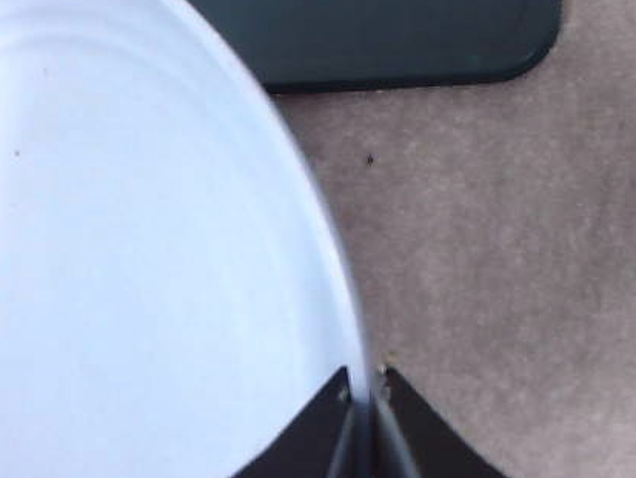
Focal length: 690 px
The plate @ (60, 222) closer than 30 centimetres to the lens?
Yes.
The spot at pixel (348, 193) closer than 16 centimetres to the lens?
No.
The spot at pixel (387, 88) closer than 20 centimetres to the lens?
No.
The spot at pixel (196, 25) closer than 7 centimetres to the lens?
No.
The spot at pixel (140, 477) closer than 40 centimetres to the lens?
Yes.
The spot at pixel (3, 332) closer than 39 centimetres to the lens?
Yes.
